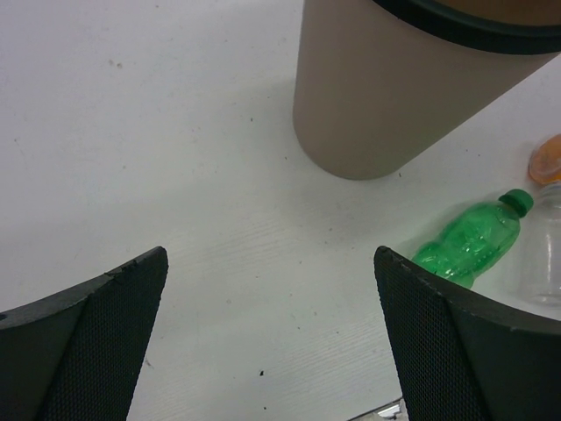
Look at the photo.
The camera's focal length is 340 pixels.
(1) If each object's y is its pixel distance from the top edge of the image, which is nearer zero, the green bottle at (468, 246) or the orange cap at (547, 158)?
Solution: The orange cap
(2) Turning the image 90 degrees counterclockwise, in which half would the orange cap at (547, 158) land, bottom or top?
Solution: Top
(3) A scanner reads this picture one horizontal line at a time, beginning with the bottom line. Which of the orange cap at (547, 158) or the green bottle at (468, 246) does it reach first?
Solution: The green bottle
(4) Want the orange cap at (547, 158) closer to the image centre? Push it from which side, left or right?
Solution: Right
